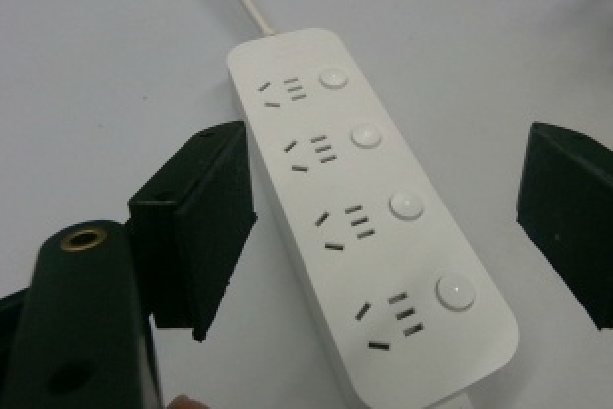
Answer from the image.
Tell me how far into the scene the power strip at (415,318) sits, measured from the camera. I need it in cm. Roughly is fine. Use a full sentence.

In this image, the depth of the power strip at (415,318) is roughly 16 centimetres.

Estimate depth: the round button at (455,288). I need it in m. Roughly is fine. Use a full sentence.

The round button at (455,288) appears at a camera distance of 0.17 metres.

